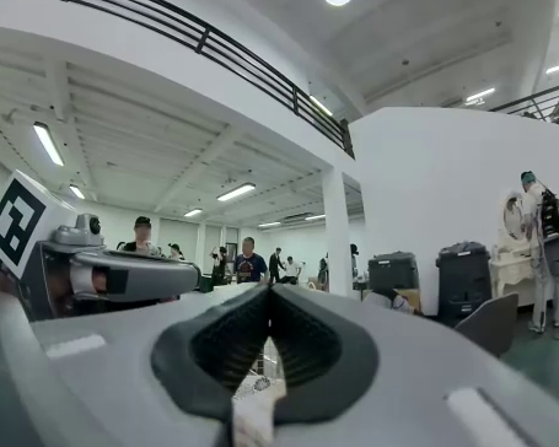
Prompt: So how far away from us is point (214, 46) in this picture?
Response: About 1462 millimeters.

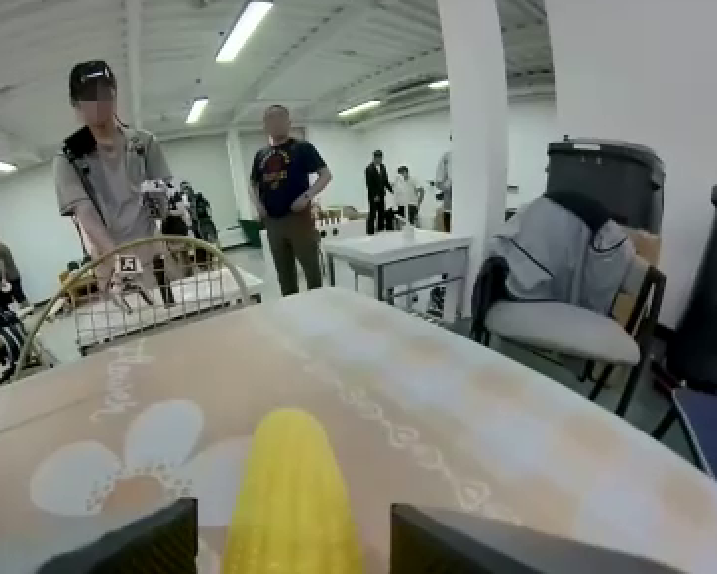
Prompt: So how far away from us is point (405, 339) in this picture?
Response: About 275 millimeters.

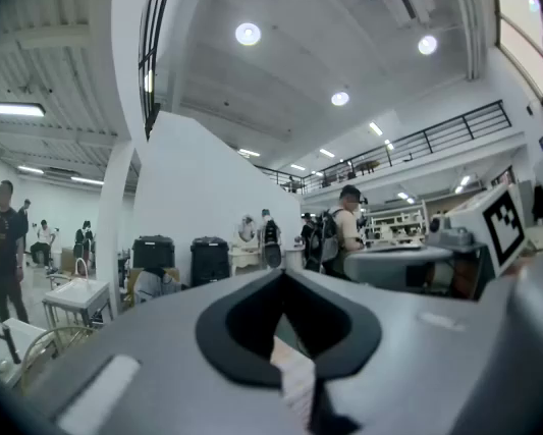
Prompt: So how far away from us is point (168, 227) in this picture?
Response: About 2511 millimeters.

